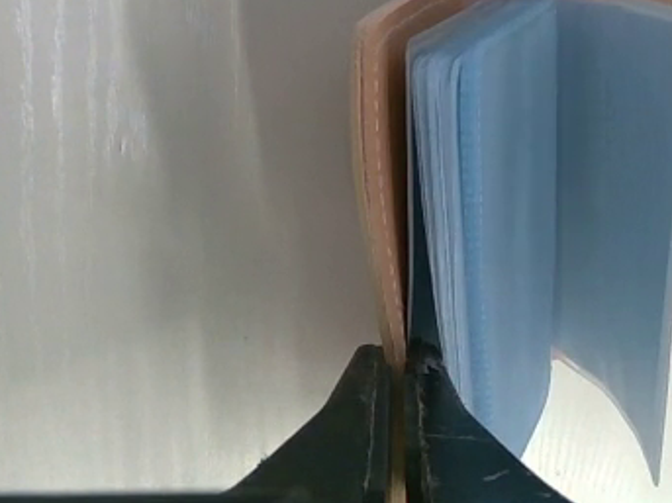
**Question:** At what distance from the camera does the point at 251,331 appear (centimetres)? Number only.
**Answer:** 16.8

**Question:** Compute the depth of the point at 424,155 in camera coordinates. (in centimetres) Number only.
**Answer:** 12.2

**Question:** What's the straight distance from the point at 559,228 over to the point at 424,155 (centimetres)? Number only.
**Answer:** 4.9

**Question:** Give me the range from the camera to the point at 508,421. (in centimetres) Number only.
**Answer:** 15.2

**Question:** depth from camera for the point at 559,228
(in centimetres) Number only.
**Answer:** 15.7

**Question:** What's the distance from my viewpoint to the point at 433,443 (centimetres)? Number only.
**Answer:** 9.3

